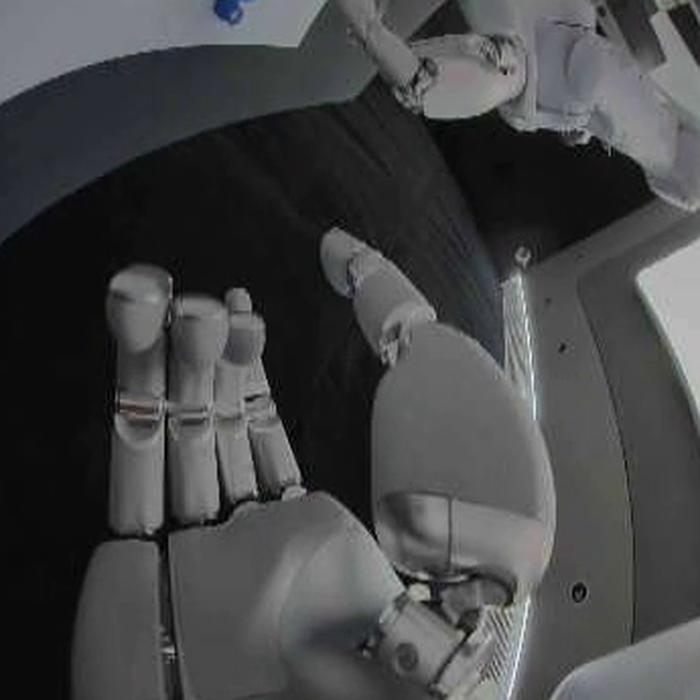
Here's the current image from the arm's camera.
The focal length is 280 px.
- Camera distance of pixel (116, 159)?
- around 181mm
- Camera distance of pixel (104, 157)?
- around 164mm
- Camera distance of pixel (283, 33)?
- around 231mm
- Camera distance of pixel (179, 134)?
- around 245mm
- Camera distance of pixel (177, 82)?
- around 178mm
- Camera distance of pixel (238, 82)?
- around 256mm
